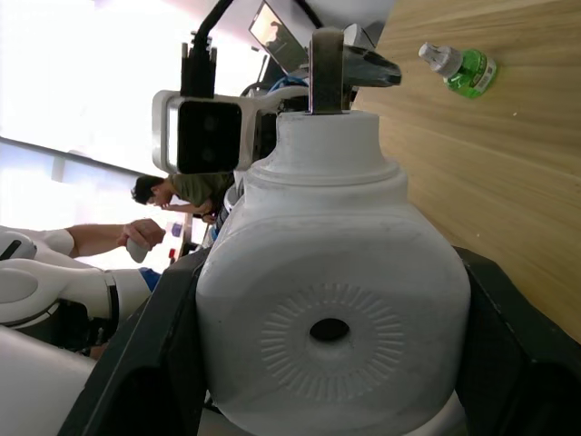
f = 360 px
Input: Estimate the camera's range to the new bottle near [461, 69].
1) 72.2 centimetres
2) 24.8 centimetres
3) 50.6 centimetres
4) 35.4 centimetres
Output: 4
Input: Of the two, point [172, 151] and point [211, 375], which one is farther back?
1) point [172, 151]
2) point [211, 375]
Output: 1
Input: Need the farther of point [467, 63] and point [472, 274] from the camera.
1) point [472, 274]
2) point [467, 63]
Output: 2
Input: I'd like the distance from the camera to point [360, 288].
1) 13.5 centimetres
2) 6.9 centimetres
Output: 2
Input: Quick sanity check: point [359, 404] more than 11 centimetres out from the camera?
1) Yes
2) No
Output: 2
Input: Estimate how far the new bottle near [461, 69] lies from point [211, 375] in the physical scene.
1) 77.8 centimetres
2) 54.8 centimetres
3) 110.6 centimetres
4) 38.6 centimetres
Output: 4
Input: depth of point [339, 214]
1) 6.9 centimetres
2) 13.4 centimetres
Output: 1
